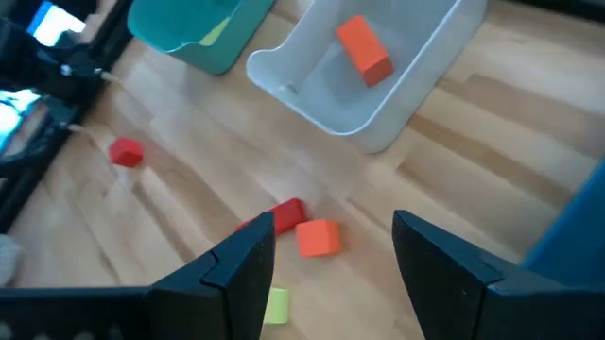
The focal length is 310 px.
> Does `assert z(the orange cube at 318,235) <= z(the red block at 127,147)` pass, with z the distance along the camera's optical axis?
yes
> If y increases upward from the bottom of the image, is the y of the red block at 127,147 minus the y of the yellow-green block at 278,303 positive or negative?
positive
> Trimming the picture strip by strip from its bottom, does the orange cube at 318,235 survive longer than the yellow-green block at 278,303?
yes
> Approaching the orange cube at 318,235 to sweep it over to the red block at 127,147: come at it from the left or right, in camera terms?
right
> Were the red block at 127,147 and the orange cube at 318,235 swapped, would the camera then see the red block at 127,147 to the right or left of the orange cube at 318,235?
right
